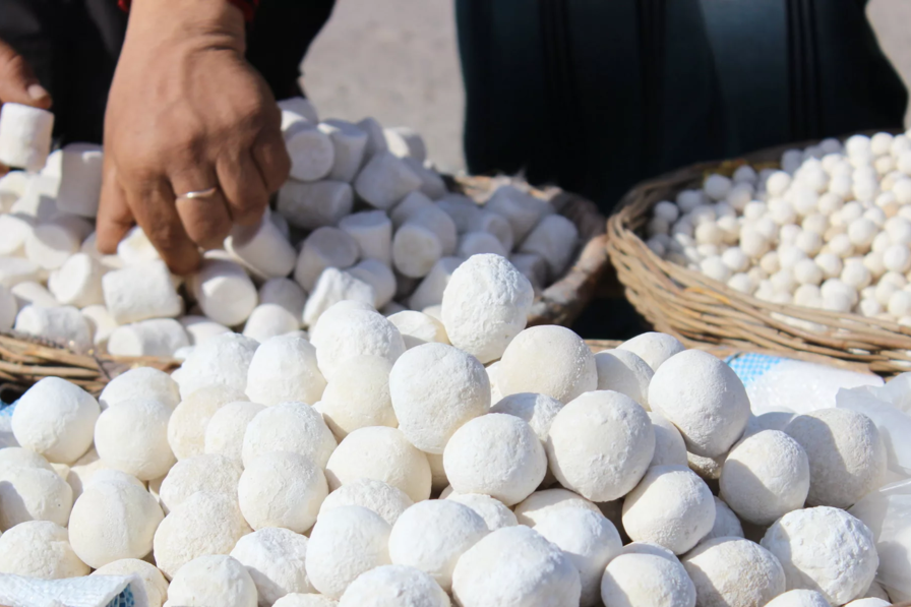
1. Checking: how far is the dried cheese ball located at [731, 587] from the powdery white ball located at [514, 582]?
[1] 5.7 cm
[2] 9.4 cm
2
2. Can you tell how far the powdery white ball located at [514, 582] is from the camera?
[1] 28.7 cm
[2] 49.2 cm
2
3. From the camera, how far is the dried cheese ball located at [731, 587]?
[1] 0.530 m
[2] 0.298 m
1
